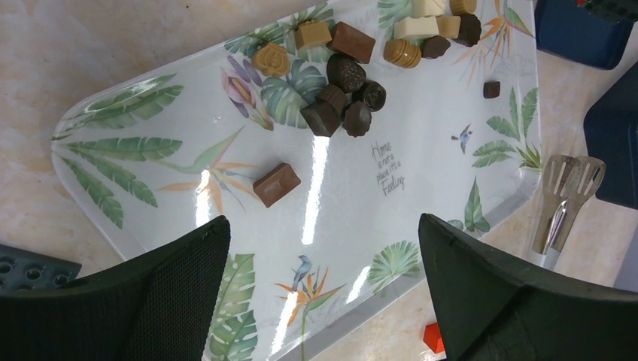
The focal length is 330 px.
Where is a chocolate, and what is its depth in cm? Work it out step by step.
Location: (350, 43)
Opposite edges: (332, 34), (372, 51)
Apparent size = √((372 - 332)² + (51 - 34)²) = 43 px
True size ≈ 3.7 cm
Distance from the camera = focal length × true size / apparent size = 330 × 3.7 / 43 = 28.4 cm
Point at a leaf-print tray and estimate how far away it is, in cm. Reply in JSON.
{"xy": [167, 144], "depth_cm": 23.8}
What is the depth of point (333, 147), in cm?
29.4
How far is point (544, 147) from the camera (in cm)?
43.9
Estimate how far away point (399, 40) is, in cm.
28.0
